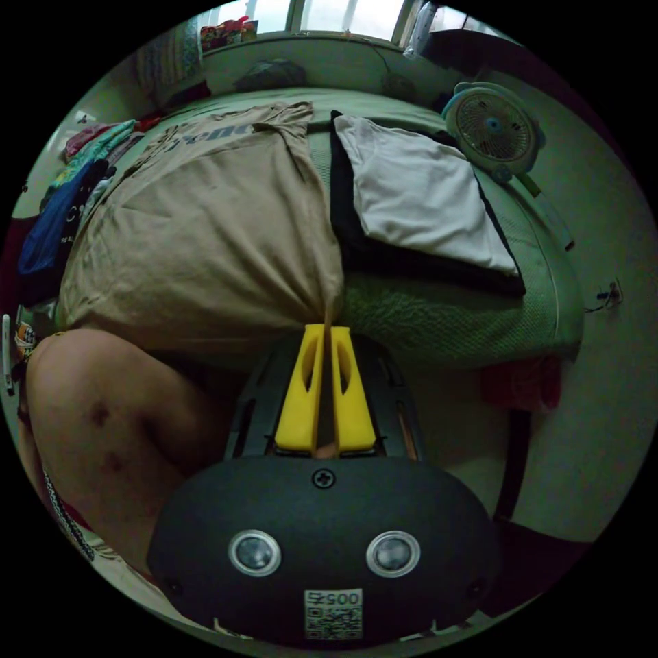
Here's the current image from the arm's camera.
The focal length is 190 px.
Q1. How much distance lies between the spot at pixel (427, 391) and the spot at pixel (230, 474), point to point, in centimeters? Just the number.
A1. 82.9

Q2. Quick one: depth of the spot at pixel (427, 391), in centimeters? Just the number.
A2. 72.4

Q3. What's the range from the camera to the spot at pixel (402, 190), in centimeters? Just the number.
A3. 17.9

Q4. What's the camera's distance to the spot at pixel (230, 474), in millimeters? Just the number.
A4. 43

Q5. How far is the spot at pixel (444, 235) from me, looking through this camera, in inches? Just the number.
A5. 7.0

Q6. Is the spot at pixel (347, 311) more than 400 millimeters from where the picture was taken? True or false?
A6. false

